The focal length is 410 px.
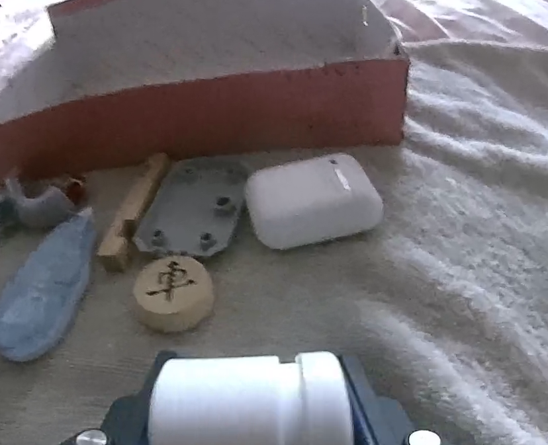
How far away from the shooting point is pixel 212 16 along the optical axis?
0.304 m

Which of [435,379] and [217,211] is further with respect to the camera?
[217,211]

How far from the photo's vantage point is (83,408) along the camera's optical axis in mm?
121

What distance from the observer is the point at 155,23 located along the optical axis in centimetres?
30.8

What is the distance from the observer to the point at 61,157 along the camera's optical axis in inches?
8.51

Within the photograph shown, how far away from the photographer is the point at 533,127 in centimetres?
22.5

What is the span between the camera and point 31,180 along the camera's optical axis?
0.223m

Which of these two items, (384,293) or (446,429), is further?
(384,293)

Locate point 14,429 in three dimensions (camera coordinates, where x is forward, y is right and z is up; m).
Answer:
(0.114, -0.097, -0.076)

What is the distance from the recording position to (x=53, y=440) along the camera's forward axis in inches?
4.41

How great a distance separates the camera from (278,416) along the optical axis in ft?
0.249

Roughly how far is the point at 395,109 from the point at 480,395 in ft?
0.488

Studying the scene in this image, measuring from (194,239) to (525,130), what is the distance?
0.212m

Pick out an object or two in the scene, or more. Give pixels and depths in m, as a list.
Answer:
- grey plate (194, 214): 0.183 m
- white jar (251, 422): 0.075 m
- white earbud case (314, 201): 0.161 m
- wooden stick (132, 214): 0.180 m

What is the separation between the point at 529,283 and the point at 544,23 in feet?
1.252

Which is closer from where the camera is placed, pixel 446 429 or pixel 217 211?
pixel 446 429

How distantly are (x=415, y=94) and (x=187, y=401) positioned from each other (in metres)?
0.253

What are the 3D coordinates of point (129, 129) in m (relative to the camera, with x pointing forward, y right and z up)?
(0.205, -0.077, 0.051)
